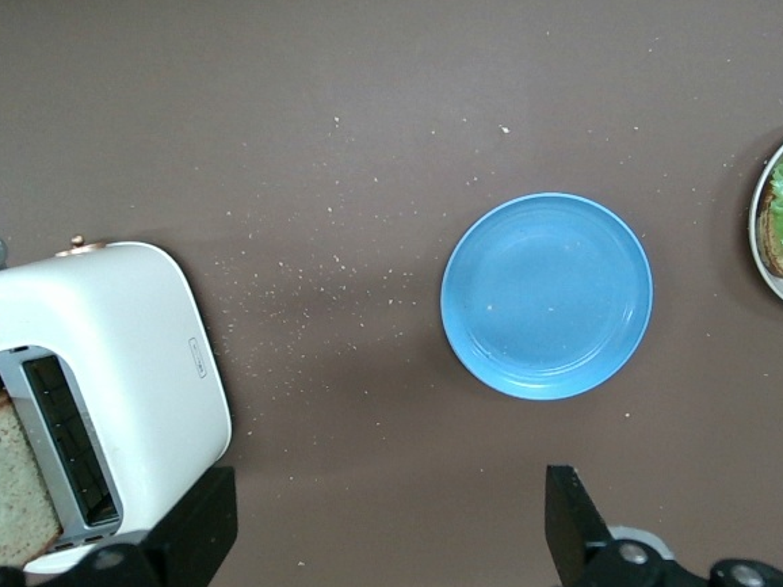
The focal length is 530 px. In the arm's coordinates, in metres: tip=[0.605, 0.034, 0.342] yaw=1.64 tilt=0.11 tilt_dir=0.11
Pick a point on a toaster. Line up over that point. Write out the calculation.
Toaster: at (100, 357)
Spot straight below the gripper: (413, 270)
Offset right in the picture ≈ -0.210 m
Offset up in the picture ≈ -0.026 m
Picture right, in the arm's axes = (cos(yaw), sin(yaw)) = (cos(1.64), sin(1.64)) = (-0.069, 0.998)
Picture up, in the arm's axes = (-sin(yaw), cos(yaw)) = (-0.998, -0.069)
Move = offset right * picture right + offset up * picture up = -0.210 * (-0.069, 0.998) + (-0.026) * (-0.998, -0.069) = (0.040, -0.208) m
Goal = tip + move = (0.605, 0.034) + (0.040, -0.208) = (0.645, -0.174) m
Length of the move = sqrt(0.040^2 + (-0.208)^2) = 0.212 m
Lined up before the move (within 0.02 m)? 0.212 >= 0.02, so no
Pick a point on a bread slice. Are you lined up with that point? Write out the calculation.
Bread slice: at (22, 519)
Spot straight below the gripper: (413, 270)
Offset right in the picture ≈ -0.262 m
Offset up in the picture ≈ -0.129 m
Picture right, in the arm's axes = (cos(yaw), sin(yaw)) = (cos(1.64), sin(1.64)) = (-0.069, 0.998)
Picture up, in the arm's axes = (-sin(yaw), cos(yaw)) = (-0.998, -0.069)
Move = offset right * picture right + offset up * picture up = -0.262 * (-0.069, 0.998) + (-0.129) * (-0.998, -0.069) = (0.147, -0.253) m
Goal = tip + move = (0.605, 0.034) + (0.147, -0.253) = (0.752, -0.219) m
Length of the move = sqrt(0.147^2 + (-0.253)^2) = 0.293 m
Lined up (within 0.02 m)? 0.293 >= 0.02, so no
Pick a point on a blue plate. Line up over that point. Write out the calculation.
Blue plate: at (546, 300)
Spot straight below the gripper: (413, 270)
Offset right in the picture ≈ 0.128 m
Offset up in the picture ≈ -0.030 m
Picture right, in the arm's axes = (cos(yaw), sin(yaw)) = (cos(1.64), sin(1.64)) = (-0.069, 0.998)
Picture up, in the arm's axes = (-sin(yaw), cos(yaw)) = (-0.998, -0.069)
Move = offset right * picture right + offset up * picture up = 0.128 * (-0.069, 0.998) + (-0.030) * (-0.998, -0.069) = (0.021, 0.130) m
Goal = tip + move = (0.605, 0.034) + (0.021, 0.130) = (0.626, 0.164) m
Length of the move = sqrt(0.021^2 + 0.130^2) = 0.132 m
Lined up before the move (within 0.02 m)? 0.132 >= 0.02, so no
